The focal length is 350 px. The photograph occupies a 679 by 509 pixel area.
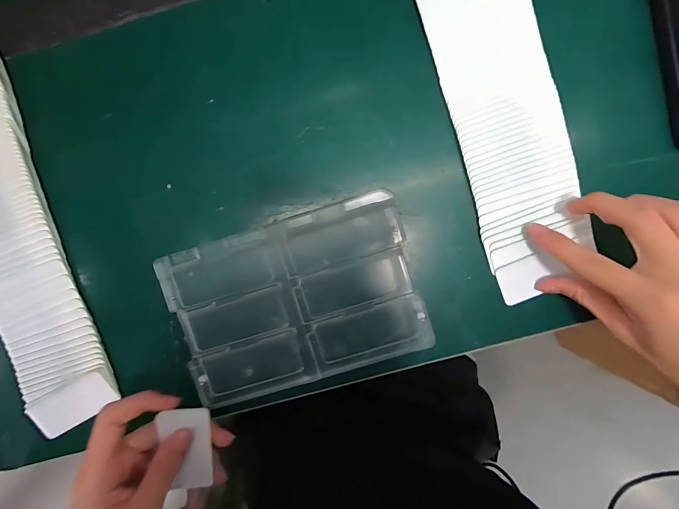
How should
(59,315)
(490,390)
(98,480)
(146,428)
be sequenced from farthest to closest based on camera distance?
(490,390), (59,315), (146,428), (98,480)

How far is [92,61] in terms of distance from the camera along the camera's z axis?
0.30 metres

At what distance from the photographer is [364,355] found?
0.962 feet

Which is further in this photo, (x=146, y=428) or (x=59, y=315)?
(x=59, y=315)

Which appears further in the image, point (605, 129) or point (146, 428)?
point (605, 129)

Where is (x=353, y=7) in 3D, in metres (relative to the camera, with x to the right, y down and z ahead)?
(0.012, -0.198, 0.279)

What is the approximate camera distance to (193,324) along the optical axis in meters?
0.29

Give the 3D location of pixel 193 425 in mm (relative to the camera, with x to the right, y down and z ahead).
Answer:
(-110, 129, 261)

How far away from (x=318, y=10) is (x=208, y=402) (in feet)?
1.10

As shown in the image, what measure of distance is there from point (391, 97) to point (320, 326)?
19.6cm

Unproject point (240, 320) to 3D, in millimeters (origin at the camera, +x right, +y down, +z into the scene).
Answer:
(-82, 55, 289)

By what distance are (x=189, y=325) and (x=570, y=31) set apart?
1.303 ft

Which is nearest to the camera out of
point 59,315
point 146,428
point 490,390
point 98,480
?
point 98,480

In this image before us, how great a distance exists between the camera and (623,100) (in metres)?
0.28

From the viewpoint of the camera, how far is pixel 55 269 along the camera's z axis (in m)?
0.29

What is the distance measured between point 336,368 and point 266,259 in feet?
0.35

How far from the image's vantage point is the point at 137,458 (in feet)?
0.84

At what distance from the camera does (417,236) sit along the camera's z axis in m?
0.30

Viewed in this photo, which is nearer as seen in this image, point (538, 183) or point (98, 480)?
point (98, 480)

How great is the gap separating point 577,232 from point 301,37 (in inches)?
10.82

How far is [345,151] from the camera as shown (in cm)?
29.2

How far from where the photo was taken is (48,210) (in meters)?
0.29

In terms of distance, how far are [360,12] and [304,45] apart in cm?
5.2
